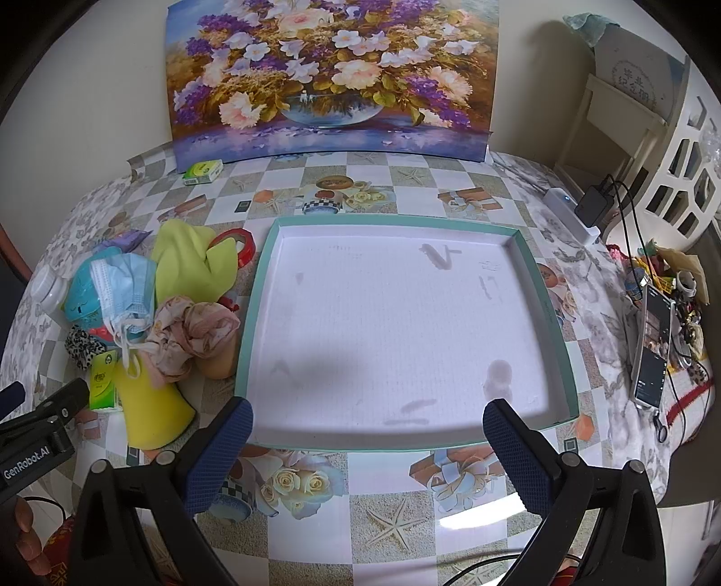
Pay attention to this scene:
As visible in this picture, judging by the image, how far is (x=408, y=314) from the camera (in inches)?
10.41

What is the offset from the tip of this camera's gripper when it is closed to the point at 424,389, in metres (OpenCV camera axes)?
(0.050, 0.025, 0.100)

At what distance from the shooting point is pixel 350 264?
29.2 cm

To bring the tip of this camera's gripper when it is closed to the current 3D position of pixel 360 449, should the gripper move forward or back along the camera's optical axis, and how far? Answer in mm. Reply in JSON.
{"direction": "forward", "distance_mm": 75}

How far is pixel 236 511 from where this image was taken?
0.170m

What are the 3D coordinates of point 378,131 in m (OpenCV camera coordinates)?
(0.022, -0.320, 0.398)

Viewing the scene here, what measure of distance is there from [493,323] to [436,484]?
165 millimetres

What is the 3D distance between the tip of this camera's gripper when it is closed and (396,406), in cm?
10.3

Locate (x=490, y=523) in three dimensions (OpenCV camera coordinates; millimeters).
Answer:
(107, 175, 170)

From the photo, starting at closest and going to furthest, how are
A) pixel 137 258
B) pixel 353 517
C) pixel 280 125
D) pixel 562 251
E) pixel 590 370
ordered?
1. pixel 353 517
2. pixel 137 258
3. pixel 590 370
4. pixel 562 251
5. pixel 280 125

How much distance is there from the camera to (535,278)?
0.894 ft

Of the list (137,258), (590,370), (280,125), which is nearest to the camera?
(137,258)

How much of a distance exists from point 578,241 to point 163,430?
59.9 centimetres

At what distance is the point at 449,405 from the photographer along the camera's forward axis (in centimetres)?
22.3

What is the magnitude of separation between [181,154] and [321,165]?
0.296 metres

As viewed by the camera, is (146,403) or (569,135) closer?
(146,403)

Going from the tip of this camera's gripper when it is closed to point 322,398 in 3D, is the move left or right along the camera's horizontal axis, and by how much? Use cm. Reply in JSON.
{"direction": "left", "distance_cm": 3.6}

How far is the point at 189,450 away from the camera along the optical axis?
6.6 cm

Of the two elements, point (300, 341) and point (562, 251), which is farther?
point (562, 251)

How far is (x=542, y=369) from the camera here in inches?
9.39

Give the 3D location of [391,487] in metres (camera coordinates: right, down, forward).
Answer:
(0.021, 0.135, 0.190)

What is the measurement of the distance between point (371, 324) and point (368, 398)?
70mm

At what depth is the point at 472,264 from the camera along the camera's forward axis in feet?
0.987

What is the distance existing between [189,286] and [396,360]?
206 mm

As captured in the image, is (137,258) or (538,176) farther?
(538,176)

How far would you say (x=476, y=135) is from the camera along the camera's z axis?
395 millimetres

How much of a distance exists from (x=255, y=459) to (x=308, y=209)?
0.972ft
